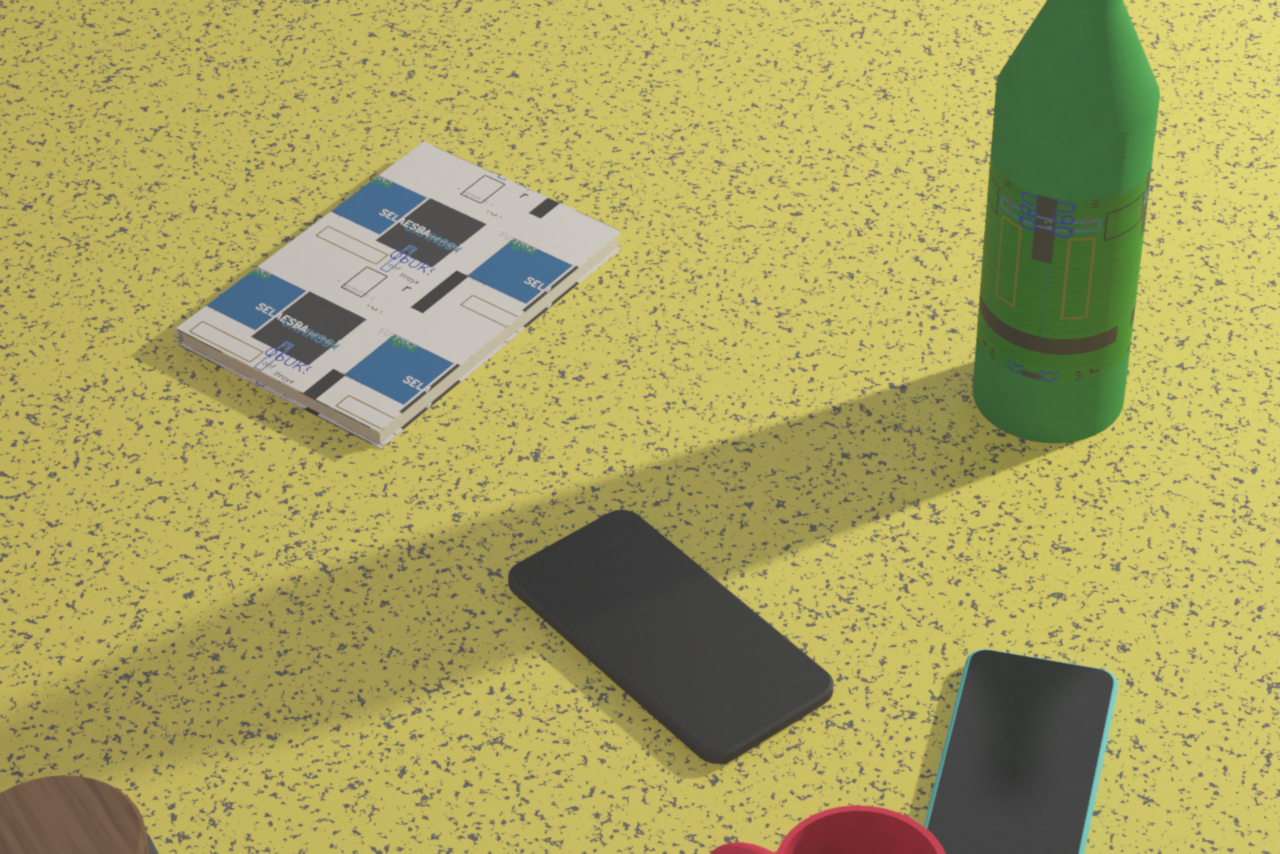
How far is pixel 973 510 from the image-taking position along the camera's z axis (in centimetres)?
159.7

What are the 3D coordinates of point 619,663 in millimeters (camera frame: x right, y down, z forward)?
(-9, 108, 1509)

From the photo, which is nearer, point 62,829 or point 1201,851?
point 62,829

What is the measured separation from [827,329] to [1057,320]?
0.158 metres

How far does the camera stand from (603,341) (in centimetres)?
169.4

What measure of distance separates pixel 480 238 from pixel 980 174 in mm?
278

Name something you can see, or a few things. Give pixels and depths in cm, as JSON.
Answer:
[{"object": "book", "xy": [399, 292], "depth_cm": 170.7}]

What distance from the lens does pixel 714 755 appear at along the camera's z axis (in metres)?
1.468

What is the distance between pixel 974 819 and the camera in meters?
1.436

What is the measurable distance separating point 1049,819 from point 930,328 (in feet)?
1.134

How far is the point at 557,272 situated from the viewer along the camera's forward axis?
1.719 meters

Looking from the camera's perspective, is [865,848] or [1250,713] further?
[1250,713]

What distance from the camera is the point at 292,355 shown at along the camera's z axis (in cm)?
167.0

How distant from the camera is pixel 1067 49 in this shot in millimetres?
1500

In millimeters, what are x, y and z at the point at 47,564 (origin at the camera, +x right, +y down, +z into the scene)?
(-281, 65, 1573)

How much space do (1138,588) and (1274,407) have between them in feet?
0.503

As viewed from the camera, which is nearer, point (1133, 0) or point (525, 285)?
point (525, 285)

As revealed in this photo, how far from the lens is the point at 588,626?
152.7cm
